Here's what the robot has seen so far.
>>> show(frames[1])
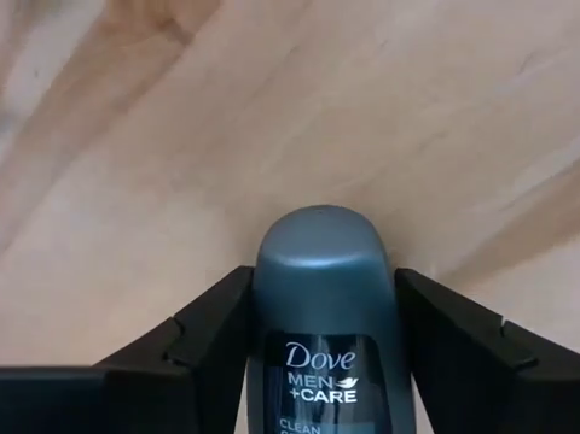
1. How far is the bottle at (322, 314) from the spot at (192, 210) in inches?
1.6 inches.
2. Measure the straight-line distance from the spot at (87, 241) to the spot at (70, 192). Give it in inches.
0.6 inches.
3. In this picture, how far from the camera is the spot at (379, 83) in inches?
3.2 inches.
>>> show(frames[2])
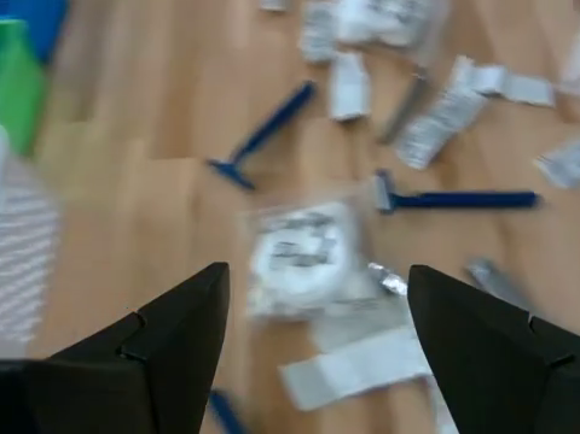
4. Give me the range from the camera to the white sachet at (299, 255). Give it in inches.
9.4 inches.
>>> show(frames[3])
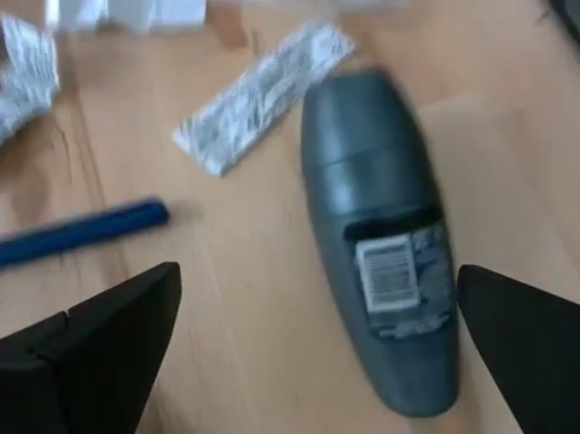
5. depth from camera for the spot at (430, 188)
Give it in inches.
4.9 inches.
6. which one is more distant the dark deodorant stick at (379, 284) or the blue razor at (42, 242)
The blue razor.
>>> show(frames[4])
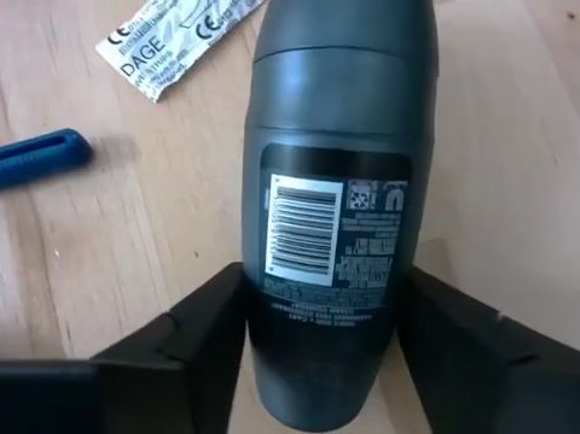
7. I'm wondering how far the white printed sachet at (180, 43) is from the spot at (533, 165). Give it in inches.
4.4 inches.
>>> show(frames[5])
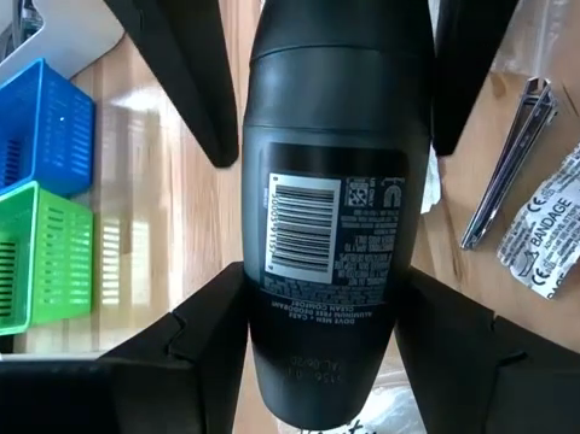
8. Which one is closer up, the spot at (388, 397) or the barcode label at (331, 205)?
The barcode label at (331, 205).
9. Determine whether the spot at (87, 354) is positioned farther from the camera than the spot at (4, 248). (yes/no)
No.
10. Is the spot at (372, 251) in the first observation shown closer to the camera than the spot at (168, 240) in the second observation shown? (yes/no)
Yes.
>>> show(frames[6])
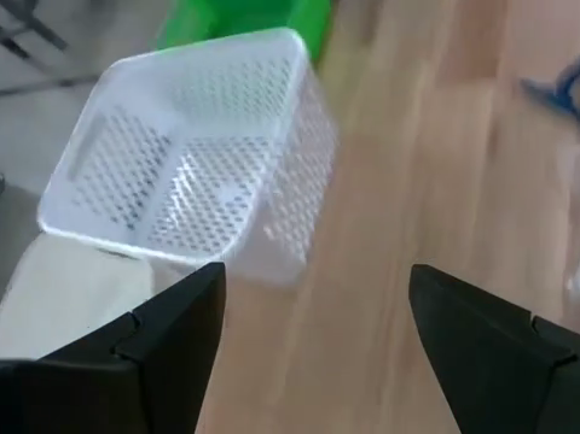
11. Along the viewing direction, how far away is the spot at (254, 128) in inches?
12.4 inches.
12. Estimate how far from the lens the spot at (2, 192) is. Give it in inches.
96.1 inches.
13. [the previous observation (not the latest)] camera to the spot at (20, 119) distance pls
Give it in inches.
15.8 inches.
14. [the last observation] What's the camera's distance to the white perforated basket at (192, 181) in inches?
13.2 inches.
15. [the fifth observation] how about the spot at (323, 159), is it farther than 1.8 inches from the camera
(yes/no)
Yes.
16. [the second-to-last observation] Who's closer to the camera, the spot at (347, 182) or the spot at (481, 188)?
The spot at (347, 182).
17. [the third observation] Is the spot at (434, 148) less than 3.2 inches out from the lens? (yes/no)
No.
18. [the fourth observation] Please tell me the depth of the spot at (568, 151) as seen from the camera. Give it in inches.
4.4 inches.
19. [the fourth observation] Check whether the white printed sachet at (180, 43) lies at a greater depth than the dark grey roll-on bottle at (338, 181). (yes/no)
Yes.
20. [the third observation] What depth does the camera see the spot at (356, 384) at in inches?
5.4 inches.
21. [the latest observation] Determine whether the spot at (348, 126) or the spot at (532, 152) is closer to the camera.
The spot at (532, 152).
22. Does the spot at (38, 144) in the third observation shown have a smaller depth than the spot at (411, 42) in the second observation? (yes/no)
Yes.
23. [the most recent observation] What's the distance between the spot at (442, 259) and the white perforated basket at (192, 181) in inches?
8.3 inches.
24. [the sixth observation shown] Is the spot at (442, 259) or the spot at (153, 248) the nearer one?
The spot at (442, 259).
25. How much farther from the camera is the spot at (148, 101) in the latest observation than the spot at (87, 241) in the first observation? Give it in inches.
9.2 inches.
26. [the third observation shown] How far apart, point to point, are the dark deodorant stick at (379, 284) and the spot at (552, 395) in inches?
2.1 inches.
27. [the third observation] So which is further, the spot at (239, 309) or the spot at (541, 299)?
The spot at (239, 309).
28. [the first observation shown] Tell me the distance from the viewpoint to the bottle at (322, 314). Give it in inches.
3.1 inches.
